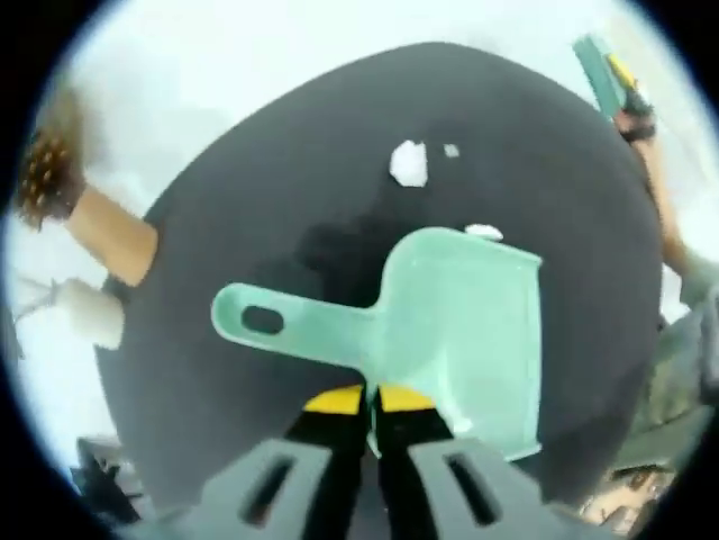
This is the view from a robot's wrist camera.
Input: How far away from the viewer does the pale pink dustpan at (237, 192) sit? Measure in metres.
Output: This image doesn't seem to have a pale pink dustpan in it.
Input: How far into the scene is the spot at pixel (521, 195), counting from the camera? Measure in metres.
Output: Roughly 0.181 m.
